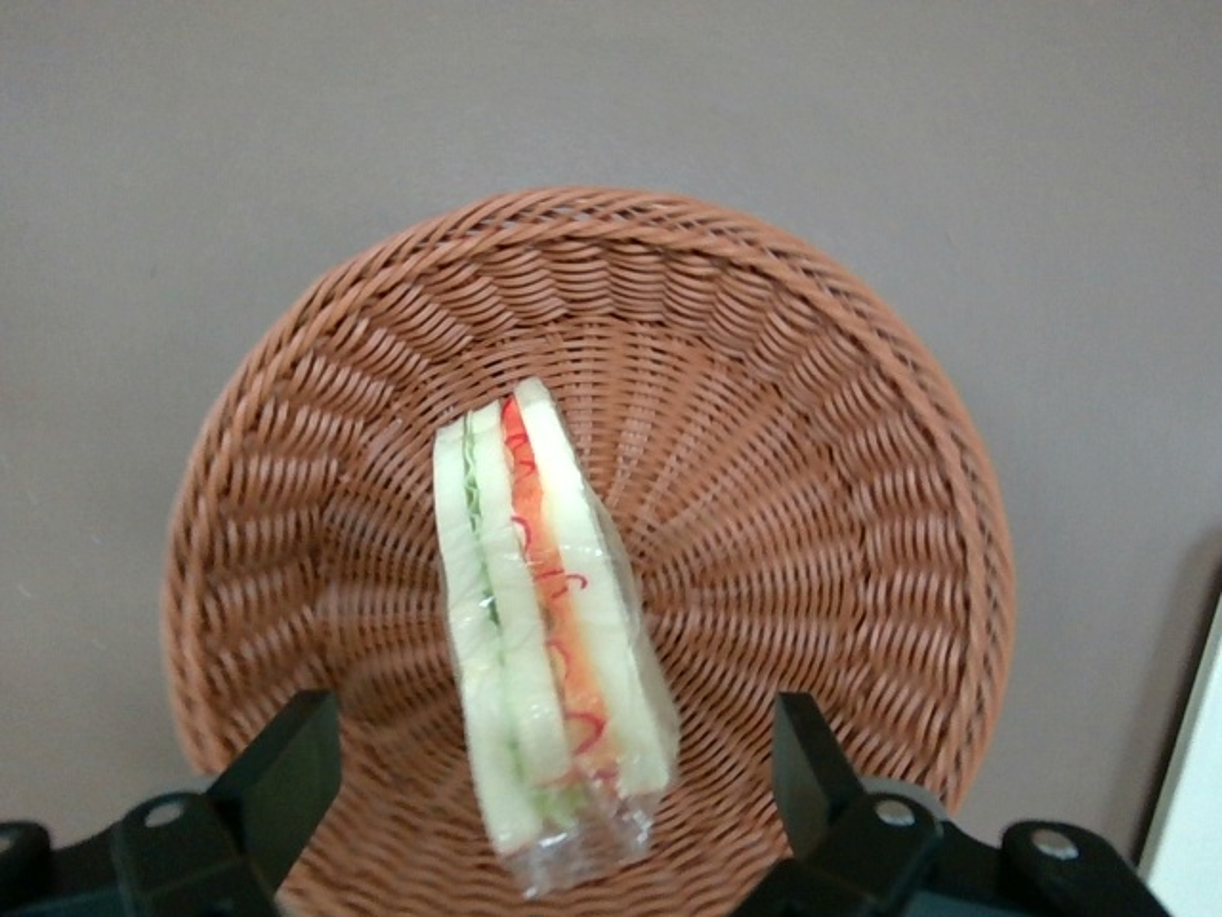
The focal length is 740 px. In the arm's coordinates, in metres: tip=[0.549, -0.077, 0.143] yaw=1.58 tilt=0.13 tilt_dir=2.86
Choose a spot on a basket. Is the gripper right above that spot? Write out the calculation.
Basket: pixel (787, 463)
Where the gripper would land: (565, 657)
Error right in the picture ≈ 0.085 m
Error up in the picture ≈ 0.049 m
Picture right, in the arm's axes = (cos(yaw), sin(yaw)) = (cos(1.58), sin(1.58)) = (-0.009, 1.000)
Picture up, in the arm's axes = (-sin(yaw), cos(yaw)) = (-1.000, -0.009)
Move = error right × picture right + error up × picture up = 0.085 × (-0.009, 1.000) + 0.049 × (-1.000, -0.009) = (-0.050, 0.085) m
New position = tip + move = (0.549, -0.077) + (-0.050, 0.085) = (0.499, 0.008) m
Distance to move = √((-0.050)² + 0.085²) = 0.099 m
Lined up (within 0.02 m)? 0.099 ≥ 0.02, so no
